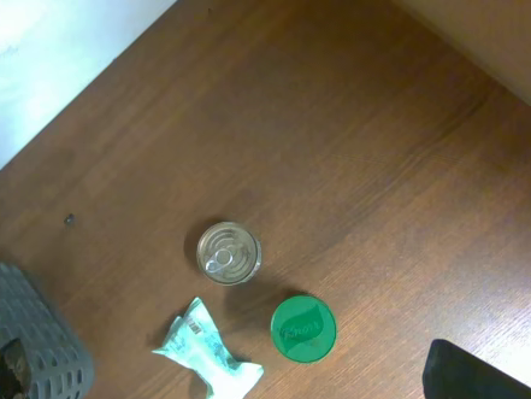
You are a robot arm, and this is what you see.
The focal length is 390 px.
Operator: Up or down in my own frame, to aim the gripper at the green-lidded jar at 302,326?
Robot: down
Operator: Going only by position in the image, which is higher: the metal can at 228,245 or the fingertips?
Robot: the metal can at 228,245
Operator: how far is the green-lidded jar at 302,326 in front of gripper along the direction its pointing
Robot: 237 millimeters
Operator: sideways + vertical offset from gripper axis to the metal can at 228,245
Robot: 3 millimeters to the left / 158 millimeters down
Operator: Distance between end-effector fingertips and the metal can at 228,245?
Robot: 378 millimeters
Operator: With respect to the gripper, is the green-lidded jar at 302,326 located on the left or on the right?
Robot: right
